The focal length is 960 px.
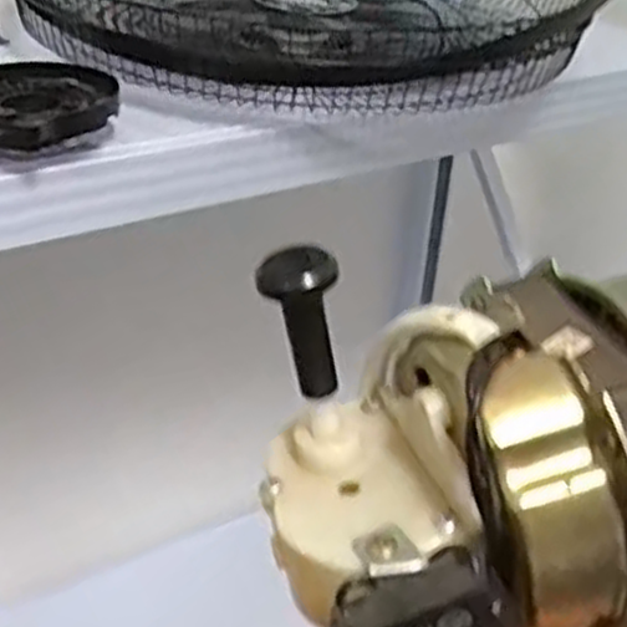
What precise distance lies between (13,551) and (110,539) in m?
0.14

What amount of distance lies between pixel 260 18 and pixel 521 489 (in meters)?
0.71

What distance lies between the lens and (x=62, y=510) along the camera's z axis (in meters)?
1.36

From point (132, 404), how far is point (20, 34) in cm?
62.2

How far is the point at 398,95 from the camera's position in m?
0.70

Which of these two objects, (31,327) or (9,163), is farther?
(31,327)

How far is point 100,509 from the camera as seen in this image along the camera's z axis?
54.74 inches

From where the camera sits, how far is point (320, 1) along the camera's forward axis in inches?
33.70

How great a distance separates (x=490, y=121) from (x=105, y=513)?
850 millimetres

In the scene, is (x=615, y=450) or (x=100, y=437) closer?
(x=615, y=450)

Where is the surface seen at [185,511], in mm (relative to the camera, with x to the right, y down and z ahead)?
(-192, 298, 1450)

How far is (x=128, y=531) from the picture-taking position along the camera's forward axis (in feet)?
4.68

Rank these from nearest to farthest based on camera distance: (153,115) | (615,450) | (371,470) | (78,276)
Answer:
1. (615,450)
2. (371,470)
3. (153,115)
4. (78,276)

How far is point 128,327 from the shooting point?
1.27 meters

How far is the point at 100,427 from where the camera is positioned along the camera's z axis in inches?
52.77

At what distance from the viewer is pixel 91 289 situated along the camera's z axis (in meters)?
1.20

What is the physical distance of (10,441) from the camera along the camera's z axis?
1274mm

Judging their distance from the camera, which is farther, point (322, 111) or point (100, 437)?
point (100, 437)

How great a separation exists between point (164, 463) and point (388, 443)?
3.942ft

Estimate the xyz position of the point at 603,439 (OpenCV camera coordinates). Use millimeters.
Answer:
(62, 27, 210)

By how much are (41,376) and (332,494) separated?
107.2 centimetres

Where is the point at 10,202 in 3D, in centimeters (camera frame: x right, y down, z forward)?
(-18.9, -6.9, 59.1)

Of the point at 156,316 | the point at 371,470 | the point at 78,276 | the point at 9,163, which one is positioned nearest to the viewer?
the point at 371,470
